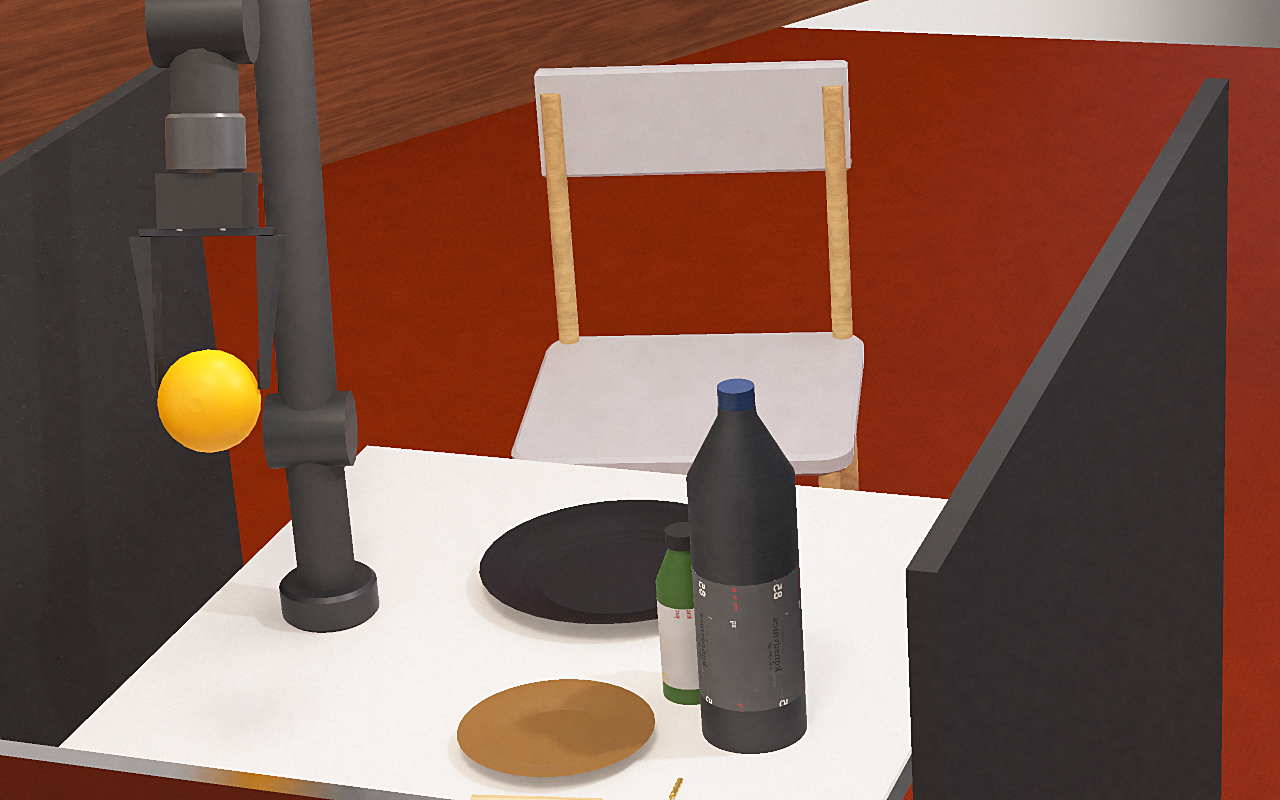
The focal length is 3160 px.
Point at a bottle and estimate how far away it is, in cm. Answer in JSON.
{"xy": [746, 582], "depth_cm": 254.2}
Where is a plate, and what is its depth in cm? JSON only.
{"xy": [584, 561], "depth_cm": 294.6}
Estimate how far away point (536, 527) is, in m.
2.986
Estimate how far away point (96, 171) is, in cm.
300.5
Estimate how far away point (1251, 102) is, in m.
6.603
